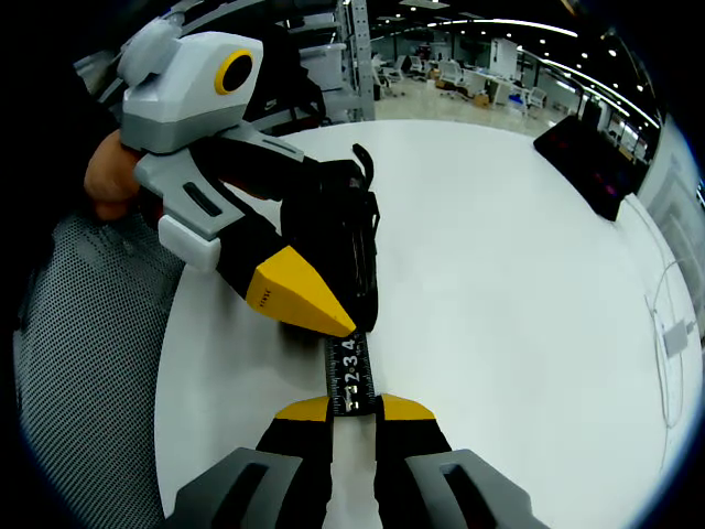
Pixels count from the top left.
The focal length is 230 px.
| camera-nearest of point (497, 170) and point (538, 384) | Point (538, 384) |
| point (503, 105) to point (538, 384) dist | 4.68 m |
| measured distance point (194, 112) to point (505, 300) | 0.25 m |
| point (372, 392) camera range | 0.11 m |
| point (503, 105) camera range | 2.56 m |
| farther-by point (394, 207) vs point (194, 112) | 0.12 m |
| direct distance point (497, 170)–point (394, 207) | 0.17 m |
